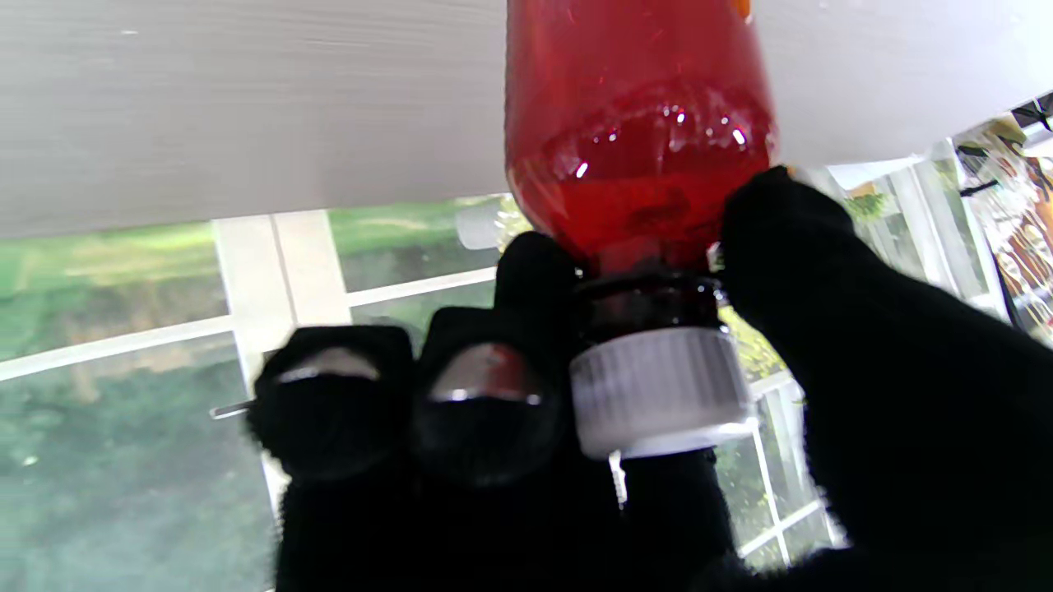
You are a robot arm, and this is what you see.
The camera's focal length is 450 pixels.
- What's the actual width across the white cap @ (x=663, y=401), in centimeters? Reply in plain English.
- roughly 2.0 cm
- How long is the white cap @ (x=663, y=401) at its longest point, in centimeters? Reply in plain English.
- It's 2.9 cm long.
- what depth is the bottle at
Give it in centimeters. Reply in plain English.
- 8.1 cm or so.
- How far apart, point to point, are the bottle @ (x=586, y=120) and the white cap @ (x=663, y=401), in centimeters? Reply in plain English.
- It comes to 5.1 cm.
